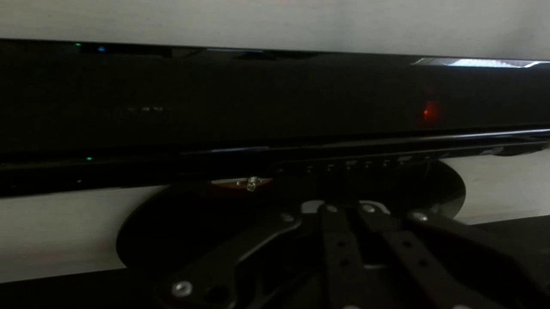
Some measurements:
Query: How far away does point (496, 247) sit from the point where this was shot? A rough figure will do.
Result: approx. 0.10 meters
Query: how much farther is point (537, 83) compared to point (270, 74)
A rough figure will do.
Result: approx. 0.06 meters
Query: Tell me which of point (536, 52) and point (430, 89) is more distant from the lens.
Result: point (536, 52)
Query: Camera distance of point (484, 148)? A rough figure will do.
Result: approx. 0.22 meters
Query: What's the camera's distance to point (86, 76)? A rough figure will do.
Result: approx. 0.16 meters
Query: Find the real distance, not the image one, between point (270, 74) and point (536, 52). A rough figure will do.
Result: approx. 0.26 meters
Query: I need the actual distance from point (430, 89) to point (484, 148), not the on-screen one. A rough figure will do.
Result: approx. 0.05 meters
Query: What distance separates point (496, 247) from point (537, 83)? A rough figure will do.
Result: approx. 0.23 meters
